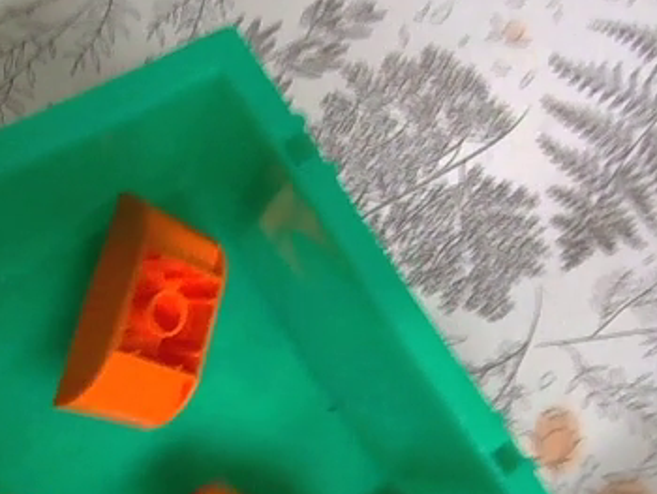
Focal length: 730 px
The z-distance from the camera to the surface at (460, 275) is 26.6 centimeters.
The z-distance from the camera to the surface at (59, 134) is 16.1 centimeters.
The z-distance from the camera to the surface at (164, 417) is 19.6 centimeters.
The z-distance from the camera to the green bin at (372, 354) is 18.8 centimeters.
The z-distance from the camera to the surface at (614, 357) is 27.5 centimeters.
